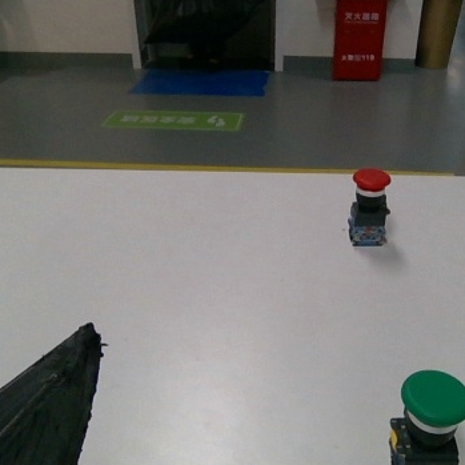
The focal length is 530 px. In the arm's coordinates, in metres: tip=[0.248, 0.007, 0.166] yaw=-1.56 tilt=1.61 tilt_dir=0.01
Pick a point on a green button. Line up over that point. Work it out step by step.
Green button: at (431, 431)
Spot straight below the gripper: below the image
Offset right in the image ~ 0.073 m
Offset up in the image ~ 0.123 m
Image right, in the arm's axes = (cos(yaw), sin(yaw)) = (cos(-1.56), sin(-1.56)) = (0.011, -1.000)
Image up, in the arm's axes = (-sin(yaw), cos(yaw)) = (1.000, 0.011)
Move = offset right * image right + offset up * image up = 0.073 * (0.011, -1.000) + 0.123 * (1.000, 0.011) = (0.124, -0.072) m
Target = tip + move = (0.248, 0.007) + (0.124, -0.072) = (0.372, -0.065) m
Distance to move = sqrt(0.124**2 + (-0.072)**2) = 0.143 m
Lined up before the move (within 0.02 m)? 0.143 >= 0.02, so no
